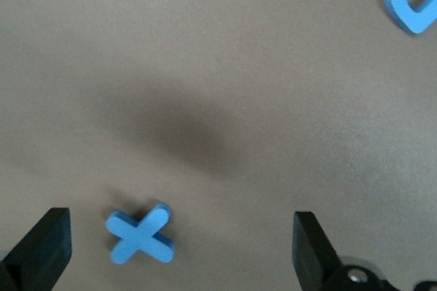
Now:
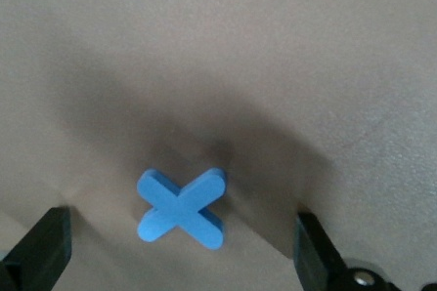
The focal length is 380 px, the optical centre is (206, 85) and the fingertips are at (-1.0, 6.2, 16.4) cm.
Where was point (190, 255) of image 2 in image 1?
[151, 269]
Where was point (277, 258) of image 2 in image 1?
[215, 262]
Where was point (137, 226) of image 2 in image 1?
[110, 254]
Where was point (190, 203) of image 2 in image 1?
[146, 231]
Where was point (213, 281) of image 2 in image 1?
[172, 287]
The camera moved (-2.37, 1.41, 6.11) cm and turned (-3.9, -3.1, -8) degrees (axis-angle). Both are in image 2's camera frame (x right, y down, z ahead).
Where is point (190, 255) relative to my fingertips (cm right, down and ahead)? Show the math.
In image 1: (151, 269)
Lens distortion: small
Without the rotation = (151, 269) rotated by (3.9, 3.1, 8) degrees = (151, 229)
Shift in x = 151 - 190 = -39 px
Pixels from centre = 151 - 206 = -55 px
Depth = (focal length * move right - pixels from centre * move ahead) / shift = (380 * (-2.37) - (-55) * 6.11) / (-39) = (-900.6 - (-336.05)) / (-39) = -564.55 / (-39) = 14.5 cm
Right of the camera = (x - centre x) * depth / focal length = (190 - 206) * 14.5 / 380 = -0.6 cm
Down from the camera = (y - centre y) * depth / focal length = (255 - 85) * 14.5 / 380 = 6.5 cm
Offset = (right, down, depth) - fingertips = (-0.6, 6.5, 14.5) - (-1.0, 6.2, 16.4) = (0.4, 0.3, -1.9) cm
If I closed now, would that point be between the fingertips? yes
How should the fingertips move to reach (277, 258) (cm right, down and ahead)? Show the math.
In image 1: (215, 262)
Lens distortion: small
Without the rotation = (215, 262) rotated by (3.9, 3.1, 8) degrees = (213, 233)
Shift in x = 213 - 277 = -64 px
Pixels from centre = 213 - 206 = 7 px
Depth = (focal length * move right - pixels from centre * move ahead) / shift = (380 * (-2.37) - 7 * 6.11) / (-64) = (-900.6 - 42.77) / (-64) = -943.37 / (-64) = 14.7 cm
Right of the camera = (x - centre x) * depth / focal length = (277 - 206) * 14.7 / 380 = 2.7 cm
Down from the camera = (y - centre y) * depth / focal length = (258 - 85) * 14.7 / 380 = 6.7 cm
Offset = (right, down, depth) - fingertips = (2.7, 6.7, 14.7) - (-1.0, 6.2, 16.4) = (3.7, 0.5, -1.7) cm
If I closed now, would that point be between the fingertips? maybe
